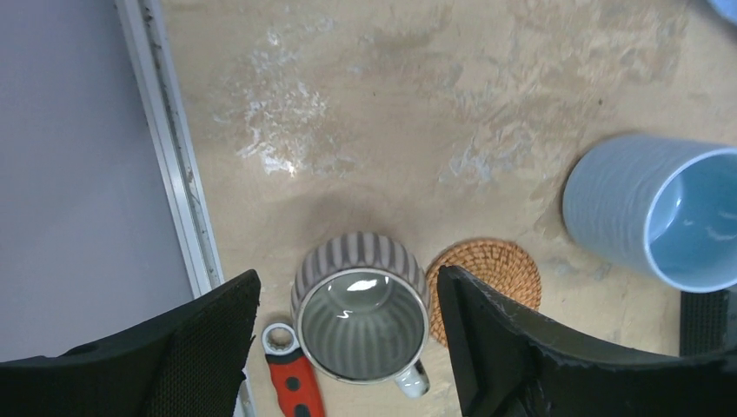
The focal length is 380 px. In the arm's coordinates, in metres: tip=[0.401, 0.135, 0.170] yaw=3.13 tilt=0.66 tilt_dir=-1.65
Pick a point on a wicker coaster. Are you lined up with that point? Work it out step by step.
Wicker coaster: pixel (494, 260)
Where the gripper would land, going straight down: (353, 209)
Gap right in the image ≈ 0.120 m
Gap up in the image ≈ -0.044 m
Image right, in the arm's axes = (cos(yaw), sin(yaw)) = (cos(3.13), sin(3.13)) = (-1.000, 0.012)
Image up, in the arm's axes = (-sin(yaw), cos(yaw)) = (-0.012, -1.000)
Move = gap right × image right + gap up × image up = 0.120 × (-1.000, 0.012) + (-0.044) × (-0.012, -1.000) = (-0.119, 0.045) m
New position = tip + move = (0.401, 0.135) + (-0.119, 0.045) = (0.282, 0.180) m
Length of the move = √((-0.119)² + 0.045²) = 0.127 m
Lined up (within 0.02 m)? 0.127 ≥ 0.02, so no
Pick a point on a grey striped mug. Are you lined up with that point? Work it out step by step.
Grey striped mug: pixel (359, 290)
Where the gripper would land, going straight down: (353, 209)
Gap right in the image ≈ 0.005 m
Gap up in the image ≈ -0.068 m
Image right, in the arm's axes = (cos(yaw), sin(yaw)) = (cos(3.13), sin(3.13)) = (-1.000, 0.012)
Image up, in the arm's axes = (-sin(yaw), cos(yaw)) = (-0.012, -1.000)
Move = gap right × image right + gap up × image up = 0.005 × (-1.000, 0.012) + (-0.068) × (-0.012, -1.000) = (-0.004, 0.068) m
New position = tip + move = (0.401, 0.135) + (-0.004, 0.068) = (0.397, 0.203) m
Length of the move = √((-0.004)² + 0.068²) = 0.068 m
Lined up (within 0.02 m)? 0.068 ≥ 0.02, so no
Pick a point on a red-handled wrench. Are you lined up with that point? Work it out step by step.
Red-handled wrench: pixel (290, 368)
Where the gripper would land, going straight down: (353, 209)
Gap right in the image ≈ -0.053 m
Gap up in the image ≈ -0.133 m
Image right, in the arm's axes = (cos(yaw), sin(yaw)) = (cos(3.13), sin(3.13)) = (-1.000, 0.012)
Image up, in the arm's axes = (-sin(yaw), cos(yaw)) = (-0.012, -1.000)
Move = gap right × image right + gap up × image up = -0.053 × (-1.000, 0.012) + (-0.133) × (-0.012, -1.000) = (0.055, 0.132) m
New position = tip + move = (0.401, 0.135) + (0.055, 0.132) = (0.456, 0.267) m
Length of the move = √(0.055² + 0.132²) = 0.143 m
Lined up (within 0.02 m)? 0.143 ≥ 0.02, so no
